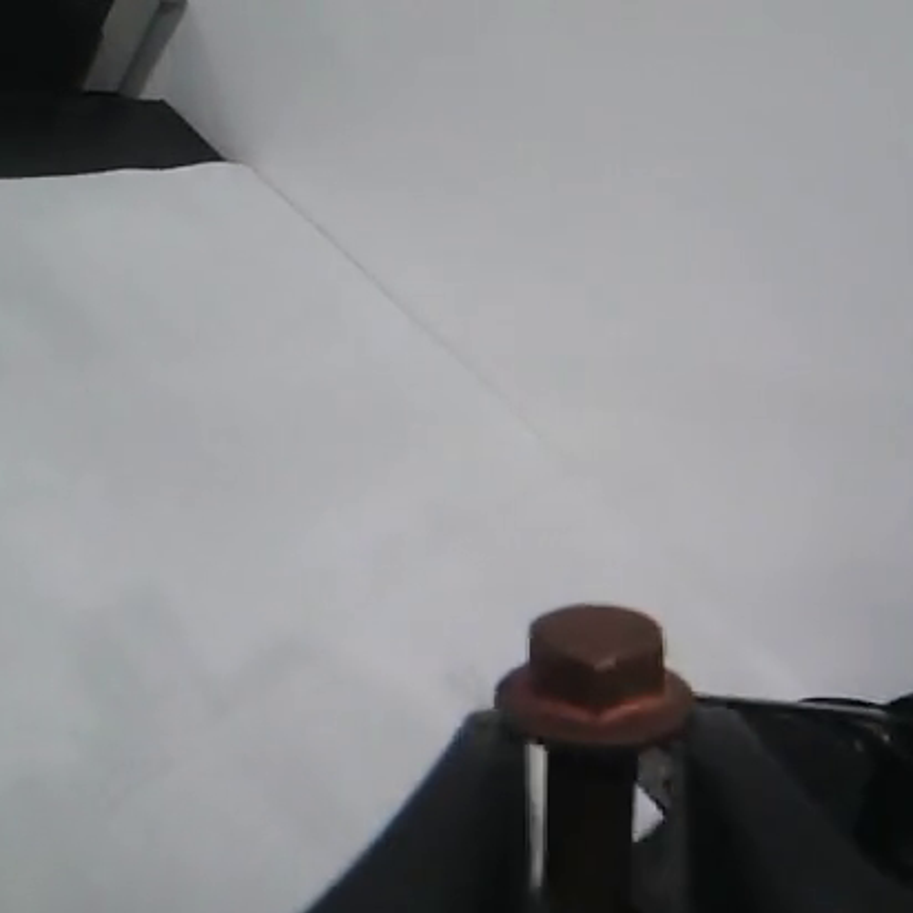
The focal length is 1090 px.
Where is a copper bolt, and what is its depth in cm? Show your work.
Position in the image: (592, 665)
Edges: (542, 900), (616, 608)
Apparent span = sqrt((616 - 542)^2 + (900 - 608)^2) = 301 px
Actual span ≈ 3.0 cm
Distance from the camera = focal length * actual span / apparent span = 1090 * 3.0 / 301 = 10.9 cm
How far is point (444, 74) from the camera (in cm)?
63.6
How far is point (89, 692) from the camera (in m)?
0.398
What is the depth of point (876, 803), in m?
0.181
